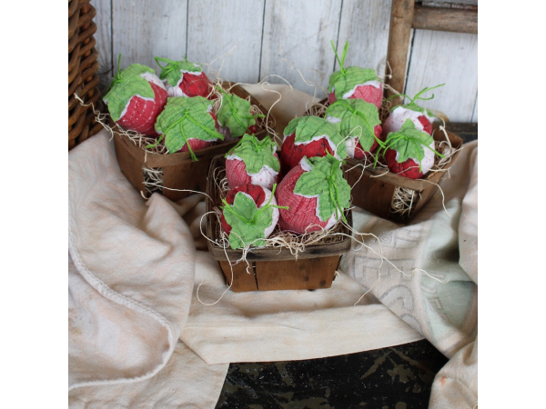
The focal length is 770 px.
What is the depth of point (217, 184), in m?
0.695
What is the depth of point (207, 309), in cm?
67.5
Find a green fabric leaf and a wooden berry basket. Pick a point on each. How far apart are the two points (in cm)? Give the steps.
Green fabric leaf: pixel (186, 122), depth ≈ 71.7 cm
Wooden berry basket: pixel (176, 161), depth ≈ 72.9 cm
Gap across the image ≈ 3.7 cm
Depth gap = 72.9 - 71.7 = 1.2 cm
Distance = sqrt(gap across the image^2 + depth gap^2) = sqrt(3.7^2 + 1.2^2) = 3.9 cm
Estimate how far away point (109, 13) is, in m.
0.864
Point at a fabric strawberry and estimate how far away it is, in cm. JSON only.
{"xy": [136, 98], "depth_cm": 72.6}
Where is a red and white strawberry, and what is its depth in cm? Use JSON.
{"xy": [313, 195], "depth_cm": 62.9}
